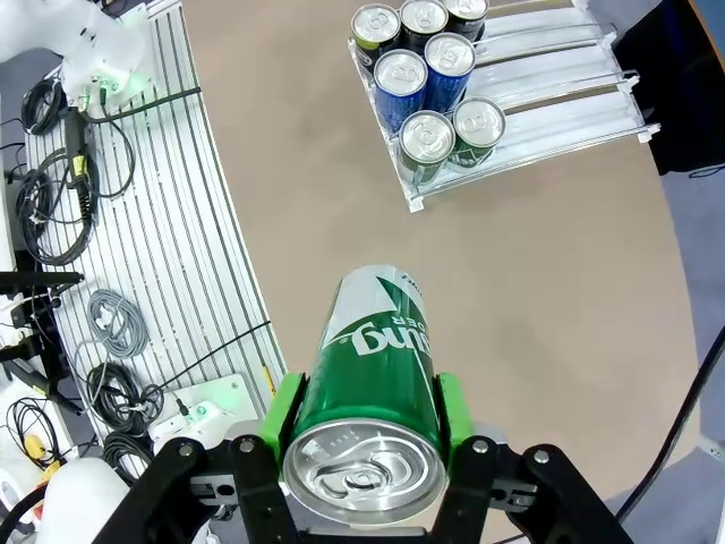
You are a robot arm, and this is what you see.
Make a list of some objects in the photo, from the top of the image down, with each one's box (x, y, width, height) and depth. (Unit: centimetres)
- white wire rack: [27, 0, 258, 417]; 67.6 cm
- white wire rack: [348, 0, 311, 212]; 46.8 cm
- black soda can: [400, 0, 49, 56]; 36.6 cm
- black soda can: [351, 3, 50, 71]; 37.0 cm
- blue soda can: [425, 32, 51, 81]; 35.1 cm
- blue soda can: [374, 50, 54, 84]; 35.7 cm
- black coiled cable: [20, 78, 47, 58]; 69.2 cm
- black coiled cable: [16, 148, 83, 118]; 68.1 cm
- gray coiled cable: [86, 289, 62, 70]; 69.4 cm
- black coiled cable: [86, 363, 78, 74]; 68.3 cm
- black coiled cable: [6, 397, 56, 72]; 71.1 cm
- black coiled cable: [103, 432, 50, 53]; 69.1 cm

